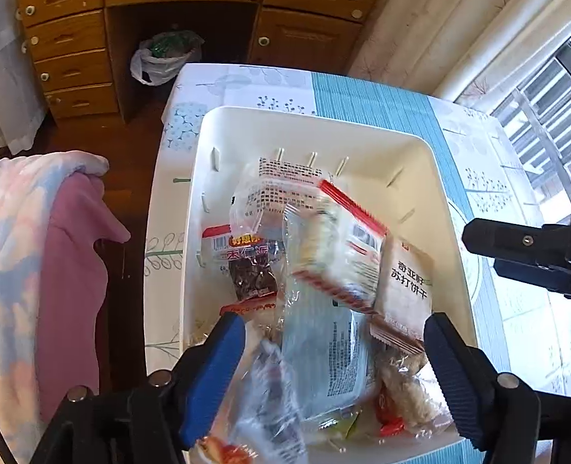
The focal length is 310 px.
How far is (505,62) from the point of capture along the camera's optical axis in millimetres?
402

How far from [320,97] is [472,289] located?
354 millimetres

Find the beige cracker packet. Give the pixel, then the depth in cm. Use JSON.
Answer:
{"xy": [404, 289], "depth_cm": 25.4}

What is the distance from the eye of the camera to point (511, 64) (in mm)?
398

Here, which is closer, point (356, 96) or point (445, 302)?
point (445, 302)

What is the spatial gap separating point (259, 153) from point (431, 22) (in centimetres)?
51.3

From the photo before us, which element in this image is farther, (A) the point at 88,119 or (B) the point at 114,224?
(A) the point at 88,119

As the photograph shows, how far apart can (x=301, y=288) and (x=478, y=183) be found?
15.92 inches

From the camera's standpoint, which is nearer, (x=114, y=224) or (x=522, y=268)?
(x=522, y=268)

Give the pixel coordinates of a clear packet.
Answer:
[262, 421]

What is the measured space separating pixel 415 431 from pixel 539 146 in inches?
26.97

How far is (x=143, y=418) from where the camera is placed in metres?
0.06

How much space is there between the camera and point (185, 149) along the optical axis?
1.175ft

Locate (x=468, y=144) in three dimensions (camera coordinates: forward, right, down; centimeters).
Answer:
(48.0, 32.6, -16.2)

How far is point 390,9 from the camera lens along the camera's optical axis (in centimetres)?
68.8

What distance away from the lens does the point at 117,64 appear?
898mm

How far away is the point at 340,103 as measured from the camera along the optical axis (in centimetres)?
44.4

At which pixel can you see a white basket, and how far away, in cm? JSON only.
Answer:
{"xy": [434, 181], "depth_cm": 30.4}

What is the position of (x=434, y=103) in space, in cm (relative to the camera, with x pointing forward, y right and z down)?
(50.7, 27.4, -24.7)

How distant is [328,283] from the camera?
0.21 metres

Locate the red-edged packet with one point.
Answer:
[338, 249]

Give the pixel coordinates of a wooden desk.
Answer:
(191,6)
